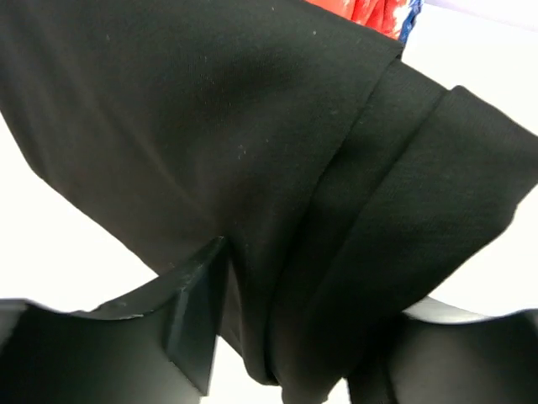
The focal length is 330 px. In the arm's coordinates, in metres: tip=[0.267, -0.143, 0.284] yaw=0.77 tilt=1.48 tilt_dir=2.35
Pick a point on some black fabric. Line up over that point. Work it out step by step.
Black fabric: pixel (270, 125)
Where the gripper would land: (275, 244)
Error right in the picture ≈ 0.006 m
Error up in the picture ≈ 0.010 m
Picture right, in the arm's axes = (cos(yaw), sin(yaw)) = (cos(0.77), sin(0.77)) = (0.718, 0.696)
Picture up, in the arm's axes = (-sin(yaw), cos(yaw)) = (-0.696, 0.718)
Move = error right × picture right + error up × picture up = 0.006 × (0.718, 0.696) + 0.010 × (-0.696, 0.718) = (-0.003, 0.011) m
New position = tip + move = (0.267, -0.143) + (-0.003, 0.011) = (0.264, -0.132) m
Length of the move = √((-0.003)² + 0.011²) = 0.011 m
Lined up before moving (within 0.02 m)? 0.011 < 0.02, so yes
